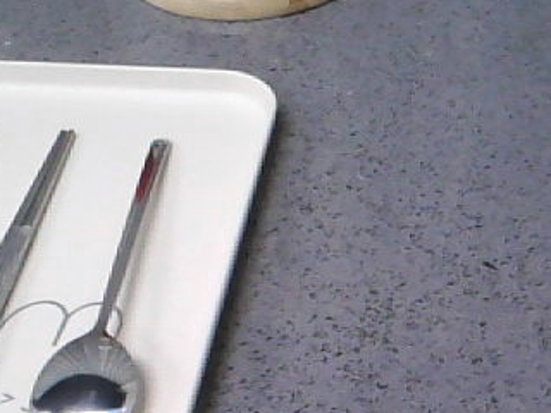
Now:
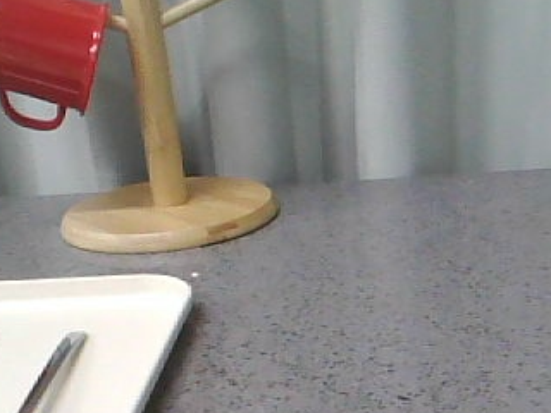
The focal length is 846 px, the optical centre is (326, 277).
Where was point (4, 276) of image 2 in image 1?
[76, 41]
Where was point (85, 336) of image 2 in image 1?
[170, 146]
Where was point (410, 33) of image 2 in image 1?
out of view
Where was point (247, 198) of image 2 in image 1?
out of view
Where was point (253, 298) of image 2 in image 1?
[338, 104]
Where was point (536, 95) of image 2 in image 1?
out of view
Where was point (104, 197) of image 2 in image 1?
out of view
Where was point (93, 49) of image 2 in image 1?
out of view
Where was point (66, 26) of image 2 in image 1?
out of view
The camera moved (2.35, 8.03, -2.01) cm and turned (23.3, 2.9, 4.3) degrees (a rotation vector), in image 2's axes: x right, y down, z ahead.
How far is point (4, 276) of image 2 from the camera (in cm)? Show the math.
Match in image 1: (76, 41)
Lens distortion: small
Corrected for the turn = (76, 41) rotated by (-23.3, -2.9, -4.3) degrees = (31, 411)
Disparity in y = 411 - 276 = 135 px
Pixels from centre = 411 - 277 = 134 px
Depth = (focal length × move down - pixels from centre × move ahead) / disparity = (846 × 8.03 - 134 × (-2.01)) / 135 = (6793.38 - (-269.34)) / 135 = 7062.72 / 135 = 52.3 cm
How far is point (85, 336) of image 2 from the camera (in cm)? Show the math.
Match in image 1: (170, 146)
Lens distortion: small
Corrected for the turn = (170, 146) rotated by (-23.3, -2.9, -4.3) degrees = (124, 510)
Disparity in y = 510 - 336 = 174 px
Pixels from centre = 510 - 277 = 233 px
Depth = (focal length × move down - pixels from centre × move ahead) / disparity = (846 × 8.03 - 233 × (-2.01)) / 174 = (6793.38 - (-468.33)) / 174 = 7261.71 / 174 = 41.7 cm
